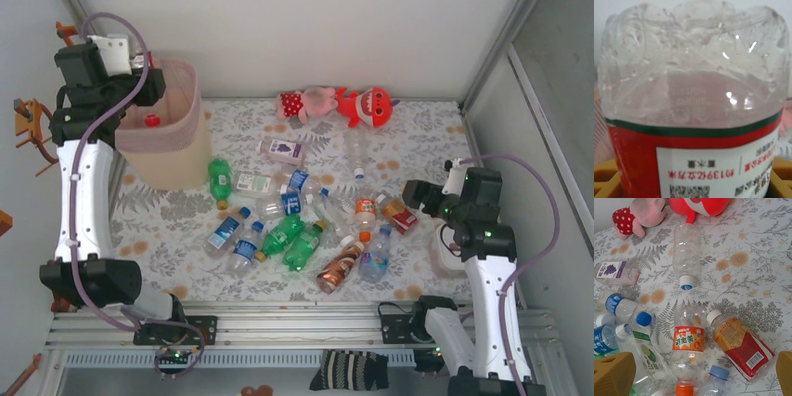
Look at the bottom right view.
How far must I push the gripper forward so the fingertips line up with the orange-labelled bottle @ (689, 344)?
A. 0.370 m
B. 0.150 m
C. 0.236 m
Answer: B
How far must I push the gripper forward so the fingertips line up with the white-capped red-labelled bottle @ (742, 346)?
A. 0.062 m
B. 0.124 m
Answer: B
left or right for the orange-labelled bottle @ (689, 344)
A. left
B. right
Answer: A
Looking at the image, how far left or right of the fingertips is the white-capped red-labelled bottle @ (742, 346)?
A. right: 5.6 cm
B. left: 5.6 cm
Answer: A
